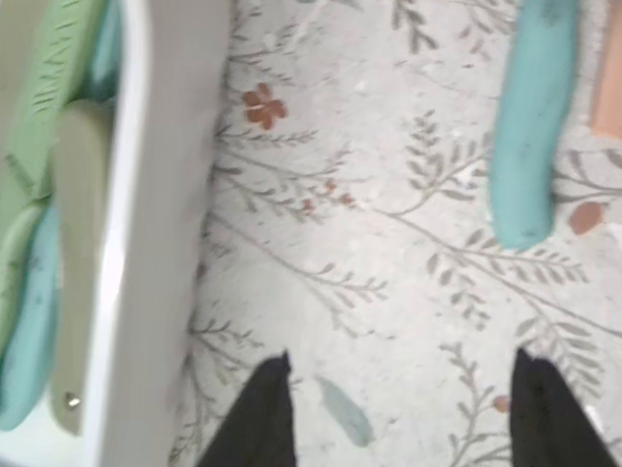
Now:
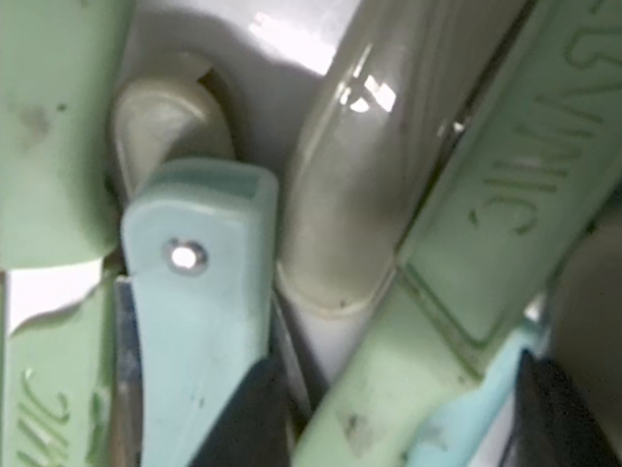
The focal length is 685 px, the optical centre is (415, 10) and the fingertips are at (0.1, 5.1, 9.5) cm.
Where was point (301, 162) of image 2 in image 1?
out of view
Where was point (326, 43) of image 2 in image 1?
out of view
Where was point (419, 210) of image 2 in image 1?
[9, 122]
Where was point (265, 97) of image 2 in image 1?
out of view
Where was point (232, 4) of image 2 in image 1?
out of view
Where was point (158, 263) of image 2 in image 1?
out of view
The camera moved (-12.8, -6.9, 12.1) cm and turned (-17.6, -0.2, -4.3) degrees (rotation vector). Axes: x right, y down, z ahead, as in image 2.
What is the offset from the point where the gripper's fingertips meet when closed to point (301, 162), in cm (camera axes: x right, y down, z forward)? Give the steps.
Match in image 1: out of view, so can't triangulate
Depth ≈ 9.8 cm
Right of the camera ≈ -1.6 cm
Down from the camera ≈ 2.0 cm
From the fingertips = (right, down, depth) - fingertips = (-1.6, 2.0, 9.8) - (0.1, 5.1, 9.5) = (-1.7, -3.1, 0.3) cm
Between the fingers? no
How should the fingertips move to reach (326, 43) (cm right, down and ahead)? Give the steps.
Match in image 1: out of view, so can't triangulate
Depth ≈ 10.5 cm
Right of the camera = (x - centre x) * depth / focal length = (326 - 415) * 10.5 / 685 = -1.4 cm
Down from the camera = (y - centre y) * depth / focal length = (43 - 10) * 10.5 / 685 = 0.5 cm
From the fingertips = (right, down, depth) - fingertips = (-1.4, 0.5, 10.5) - (0.1, 5.1, 9.5) = (-1.5, -4.6, 1.0) cm
Between the fingers? no
